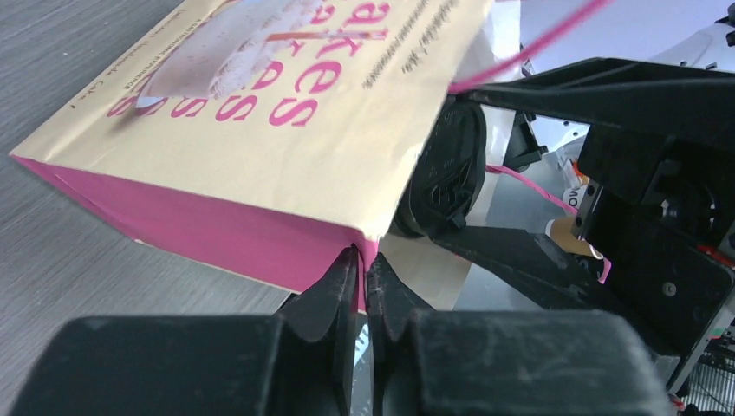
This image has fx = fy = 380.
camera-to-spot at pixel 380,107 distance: 16.2 cm
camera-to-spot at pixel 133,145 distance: 19.7 cm
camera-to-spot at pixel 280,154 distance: 16.1 cm
